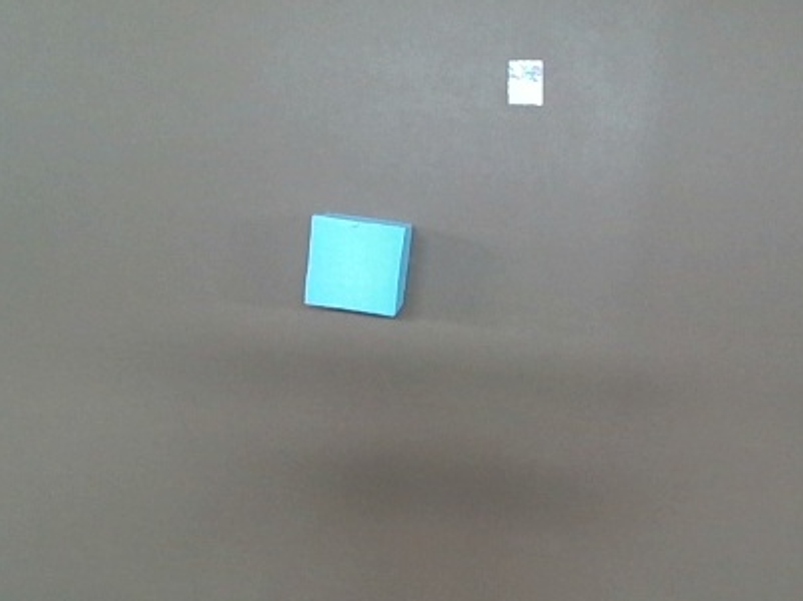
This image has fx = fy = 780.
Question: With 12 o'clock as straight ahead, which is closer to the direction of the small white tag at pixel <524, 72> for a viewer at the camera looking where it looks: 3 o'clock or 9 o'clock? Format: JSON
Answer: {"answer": "3 o'clock"}

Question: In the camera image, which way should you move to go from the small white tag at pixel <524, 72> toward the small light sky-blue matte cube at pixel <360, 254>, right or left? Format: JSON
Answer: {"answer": "left"}

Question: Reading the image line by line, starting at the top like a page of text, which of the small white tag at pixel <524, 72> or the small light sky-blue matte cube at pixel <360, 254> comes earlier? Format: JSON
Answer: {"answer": "the small white tag"}

